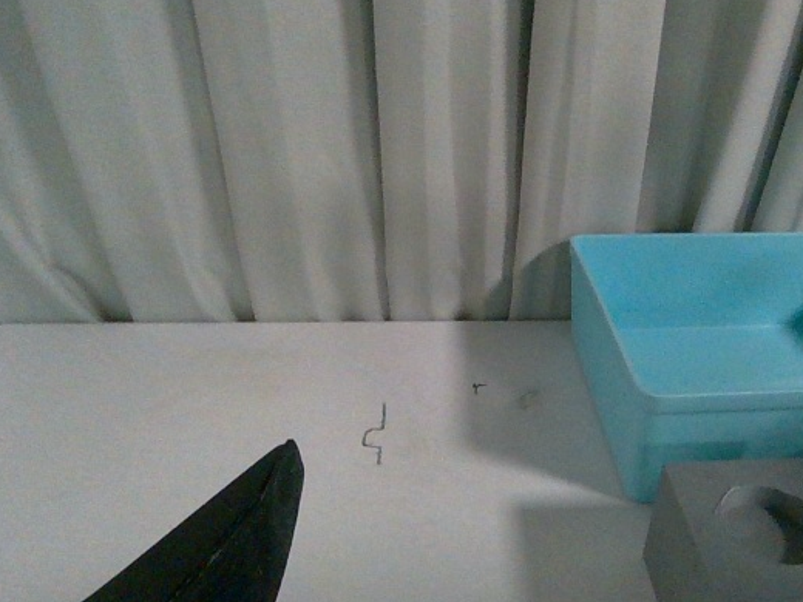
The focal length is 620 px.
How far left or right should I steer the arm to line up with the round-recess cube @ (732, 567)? Right 0.107 m
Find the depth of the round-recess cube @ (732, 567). Around 0.285 m
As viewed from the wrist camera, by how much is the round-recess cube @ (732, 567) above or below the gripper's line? Down 0.173 m
